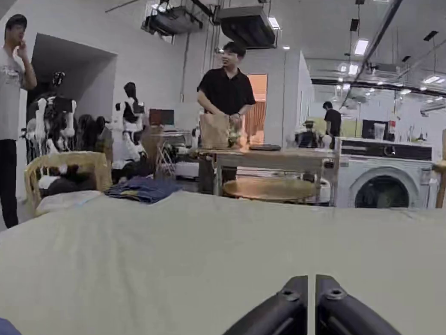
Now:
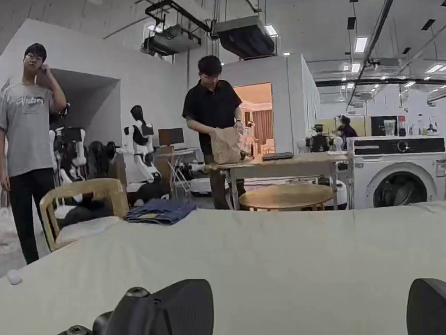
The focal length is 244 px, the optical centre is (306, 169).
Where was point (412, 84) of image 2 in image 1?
[407, 92]
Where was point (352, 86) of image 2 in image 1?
[347, 87]
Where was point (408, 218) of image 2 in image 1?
[388, 221]
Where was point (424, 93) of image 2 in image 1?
[419, 102]
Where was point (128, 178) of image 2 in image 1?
[114, 154]
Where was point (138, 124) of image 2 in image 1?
[130, 101]
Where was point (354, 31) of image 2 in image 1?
[356, 33]
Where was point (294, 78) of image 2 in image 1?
[291, 73]
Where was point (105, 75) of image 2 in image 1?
[102, 48]
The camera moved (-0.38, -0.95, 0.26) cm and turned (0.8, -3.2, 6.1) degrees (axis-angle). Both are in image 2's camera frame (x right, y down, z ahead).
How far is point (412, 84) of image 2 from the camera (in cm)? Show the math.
Match in image 1: (407, 92)
Lens distortion: too large to triangulate
Estimated depth: about 730.8 cm
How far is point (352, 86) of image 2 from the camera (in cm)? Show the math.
Match in image 1: (347, 87)
Lens distortion: too large to triangulate
Estimated depth: about 778.7 cm
